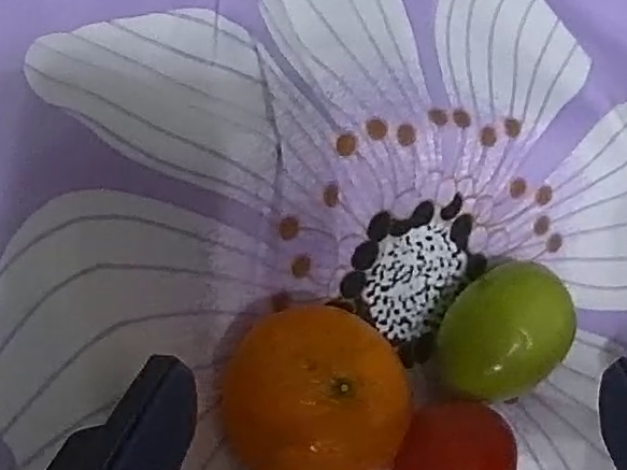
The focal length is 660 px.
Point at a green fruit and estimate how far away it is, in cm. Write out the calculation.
Position in the image: (503, 336)
Edge pixels: (446, 387), (560, 280)
Size in the image = √((560 - 446)² + (387 - 280)²) = 156 px
Physical size ≈ 4.3 cm
Distance = focal length · physical size / size in the image = 660 · 4.3 / 156 = 18.2 cm
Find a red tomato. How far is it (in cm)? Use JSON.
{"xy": [456, 463], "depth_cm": 14.9}
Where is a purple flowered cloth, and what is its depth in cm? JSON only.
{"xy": [2, 30], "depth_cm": 15.1}
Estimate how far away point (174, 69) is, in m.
0.16
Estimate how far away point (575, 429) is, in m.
0.19
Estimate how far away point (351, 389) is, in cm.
13.4
